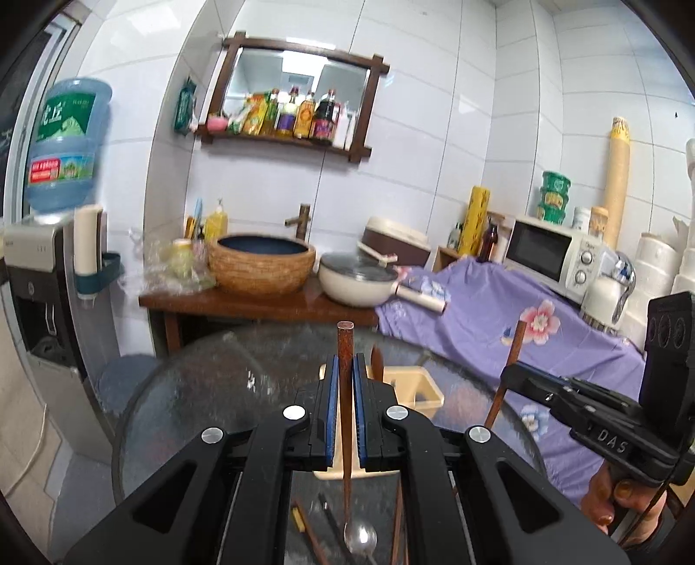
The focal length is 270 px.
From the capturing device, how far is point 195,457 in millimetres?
55

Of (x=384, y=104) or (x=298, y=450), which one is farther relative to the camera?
(x=384, y=104)

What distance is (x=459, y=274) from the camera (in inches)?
44.82

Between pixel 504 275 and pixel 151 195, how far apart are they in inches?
52.30

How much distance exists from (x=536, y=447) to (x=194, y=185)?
1443 millimetres

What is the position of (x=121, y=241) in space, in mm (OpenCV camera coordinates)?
(-722, -164, 616)

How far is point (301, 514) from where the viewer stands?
24.2 cm

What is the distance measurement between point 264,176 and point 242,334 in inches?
29.05

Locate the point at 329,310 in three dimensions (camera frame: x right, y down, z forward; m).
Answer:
(-0.054, 0.056, 0.849)

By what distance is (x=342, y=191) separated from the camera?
1152 mm

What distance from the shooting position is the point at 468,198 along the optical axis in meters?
1.322

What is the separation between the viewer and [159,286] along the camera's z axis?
700 mm

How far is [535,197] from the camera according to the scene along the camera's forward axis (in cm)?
98.5

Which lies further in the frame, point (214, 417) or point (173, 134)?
point (173, 134)

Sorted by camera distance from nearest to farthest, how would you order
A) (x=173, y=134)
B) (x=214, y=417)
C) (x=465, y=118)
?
(x=214, y=417)
(x=173, y=134)
(x=465, y=118)

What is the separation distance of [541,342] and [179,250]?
1266 mm

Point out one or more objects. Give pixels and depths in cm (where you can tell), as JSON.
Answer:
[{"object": "purple flowered cloth", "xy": [500, 322], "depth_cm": 86.9}, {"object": "woven basin", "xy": [263, 263], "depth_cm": 75.1}, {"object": "water dispenser", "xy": [39, 278]}, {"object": "lidded cream pan", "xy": [359, 278], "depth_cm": 83.4}, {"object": "wooden counter", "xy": [261, 304], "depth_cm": 78.9}, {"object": "microwave", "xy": [552, 252], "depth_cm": 80.1}]

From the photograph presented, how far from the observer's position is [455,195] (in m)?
1.295
